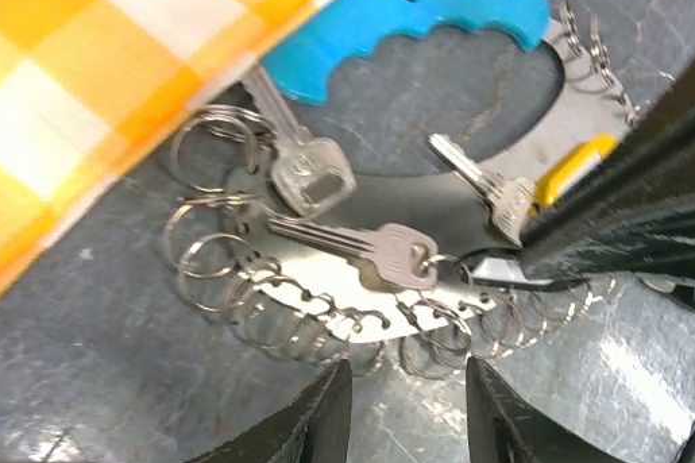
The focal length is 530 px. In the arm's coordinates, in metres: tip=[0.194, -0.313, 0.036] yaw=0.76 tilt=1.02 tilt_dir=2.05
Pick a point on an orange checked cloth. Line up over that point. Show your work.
Orange checked cloth: pixel (89, 69)
Where the gripper would land: (376, 370)
Error right in the image ≈ -0.083 m
Error up in the image ≈ 0.079 m
Image right, in the arm's axes = (cos(yaw), sin(yaw)) = (cos(0.76), sin(0.76)) = (0.725, 0.689)
Image up, in the arm's axes = (-sin(yaw), cos(yaw)) = (-0.689, 0.725)
Move = error right * image right + error up * image up = -0.083 * (0.725, 0.689) + 0.079 * (-0.689, 0.725) = (-0.115, 0.000) m
Target = tip + move = (0.194, -0.313) + (-0.115, 0.000) = (0.079, -0.313) m
Length of the move = sqrt((-0.115)^2 + 0.000^2) = 0.115 m
Lined up already (within 0.02 m)? 0.115 >= 0.02, so no
